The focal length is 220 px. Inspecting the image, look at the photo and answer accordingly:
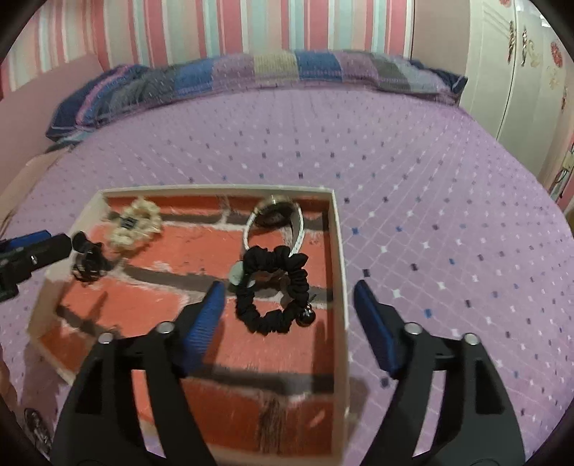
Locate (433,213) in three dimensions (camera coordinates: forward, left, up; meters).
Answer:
(0.242, -0.190, 0.020)

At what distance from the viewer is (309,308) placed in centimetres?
16.0

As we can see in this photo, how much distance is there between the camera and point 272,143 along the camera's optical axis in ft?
1.192

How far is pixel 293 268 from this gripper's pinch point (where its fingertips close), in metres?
0.032

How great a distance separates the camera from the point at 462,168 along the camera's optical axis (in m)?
0.322

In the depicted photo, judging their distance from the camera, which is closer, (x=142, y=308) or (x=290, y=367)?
(x=290, y=367)

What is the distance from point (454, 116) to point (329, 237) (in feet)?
2.736

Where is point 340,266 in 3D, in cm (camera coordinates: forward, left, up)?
(16.3, -4.1, -2.9)

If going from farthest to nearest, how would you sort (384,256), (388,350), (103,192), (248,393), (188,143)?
1. (188,143)
2. (103,192)
3. (384,256)
4. (248,393)
5. (388,350)

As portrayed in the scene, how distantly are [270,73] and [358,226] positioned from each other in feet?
2.402

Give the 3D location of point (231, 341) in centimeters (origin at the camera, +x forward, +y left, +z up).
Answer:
(15.3, 4.3, -8.8)

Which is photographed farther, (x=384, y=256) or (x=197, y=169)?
(x=197, y=169)

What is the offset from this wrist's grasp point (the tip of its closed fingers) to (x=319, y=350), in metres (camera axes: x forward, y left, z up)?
(0.019, -0.023, -0.055)

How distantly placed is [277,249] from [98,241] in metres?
0.252

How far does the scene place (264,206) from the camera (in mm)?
200

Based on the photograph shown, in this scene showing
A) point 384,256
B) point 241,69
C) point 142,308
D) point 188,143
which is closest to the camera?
point 142,308

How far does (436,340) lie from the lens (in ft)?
0.211

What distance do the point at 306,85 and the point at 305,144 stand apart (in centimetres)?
50.8

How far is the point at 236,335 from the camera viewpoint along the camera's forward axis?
6.16 inches

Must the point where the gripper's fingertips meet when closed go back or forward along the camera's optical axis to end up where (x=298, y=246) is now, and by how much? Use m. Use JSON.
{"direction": "forward", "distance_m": 0.064}

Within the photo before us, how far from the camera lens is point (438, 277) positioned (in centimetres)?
18.1

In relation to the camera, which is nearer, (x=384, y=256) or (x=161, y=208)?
(x=384, y=256)

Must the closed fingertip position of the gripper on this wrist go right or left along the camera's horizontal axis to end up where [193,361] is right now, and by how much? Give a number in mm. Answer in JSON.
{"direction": "left", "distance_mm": 36}

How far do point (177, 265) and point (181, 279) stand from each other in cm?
1.9

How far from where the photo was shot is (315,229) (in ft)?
0.753

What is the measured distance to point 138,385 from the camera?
0.116 m

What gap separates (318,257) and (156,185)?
26.3 centimetres
